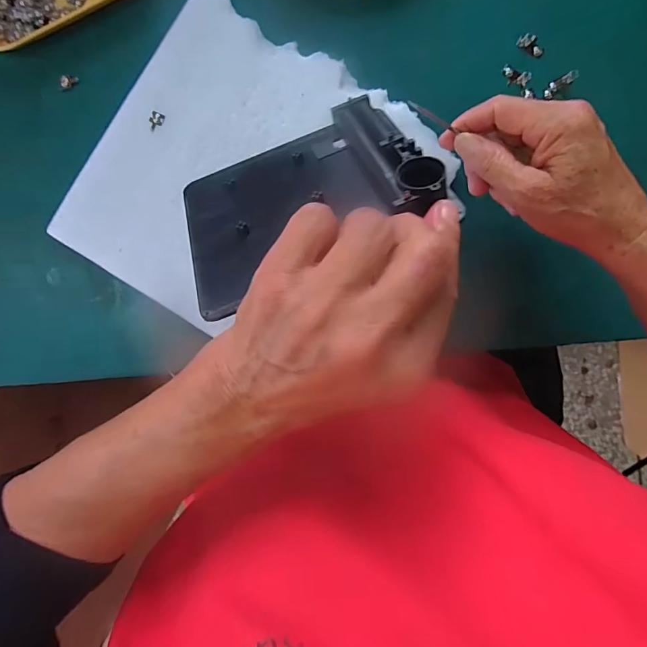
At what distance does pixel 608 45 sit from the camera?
30.5 cm

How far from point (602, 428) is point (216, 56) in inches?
47.55

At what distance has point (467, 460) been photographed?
0.809 ft

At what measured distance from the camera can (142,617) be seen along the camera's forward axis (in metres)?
0.226

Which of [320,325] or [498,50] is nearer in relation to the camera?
[320,325]

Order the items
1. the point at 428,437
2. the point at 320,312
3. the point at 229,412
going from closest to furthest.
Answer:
the point at 320,312
the point at 229,412
the point at 428,437

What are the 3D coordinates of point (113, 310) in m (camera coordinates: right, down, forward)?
(-0.163, -0.012, 0.316)

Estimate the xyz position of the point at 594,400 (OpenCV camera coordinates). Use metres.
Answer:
(0.659, 0.178, 1.106)

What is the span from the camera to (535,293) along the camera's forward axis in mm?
373

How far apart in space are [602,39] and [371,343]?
333mm

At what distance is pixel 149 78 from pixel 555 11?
0.307m

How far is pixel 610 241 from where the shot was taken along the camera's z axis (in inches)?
8.96

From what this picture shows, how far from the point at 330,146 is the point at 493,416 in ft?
0.684

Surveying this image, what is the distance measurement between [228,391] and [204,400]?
0.012 m

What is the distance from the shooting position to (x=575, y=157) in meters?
0.217

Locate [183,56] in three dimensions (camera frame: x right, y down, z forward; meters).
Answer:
(-0.102, -0.194, 0.278)

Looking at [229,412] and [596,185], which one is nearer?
[229,412]

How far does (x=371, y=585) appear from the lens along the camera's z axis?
194mm

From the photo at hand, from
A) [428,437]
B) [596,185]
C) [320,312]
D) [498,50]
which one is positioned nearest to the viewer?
[320,312]

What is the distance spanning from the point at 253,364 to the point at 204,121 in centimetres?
20.6

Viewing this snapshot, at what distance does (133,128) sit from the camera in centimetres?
28.2

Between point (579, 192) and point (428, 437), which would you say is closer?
point (579, 192)

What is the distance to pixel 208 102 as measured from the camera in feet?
0.934
